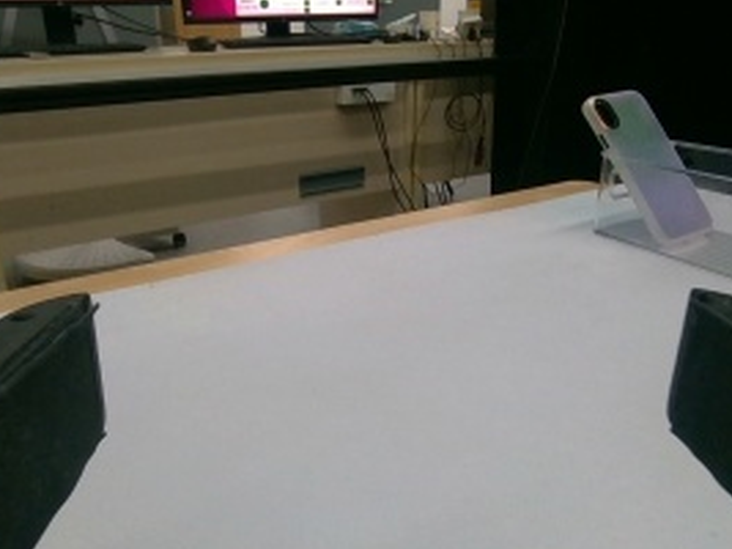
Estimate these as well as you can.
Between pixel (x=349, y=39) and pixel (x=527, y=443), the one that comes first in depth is pixel (x=527, y=443).
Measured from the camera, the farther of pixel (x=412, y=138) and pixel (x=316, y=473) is pixel (x=412, y=138).
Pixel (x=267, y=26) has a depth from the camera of 1.88 m.
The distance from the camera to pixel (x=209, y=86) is 1.13 m.
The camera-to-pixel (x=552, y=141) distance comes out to 1.54 m.
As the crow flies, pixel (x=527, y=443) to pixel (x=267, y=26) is 1.86 m.
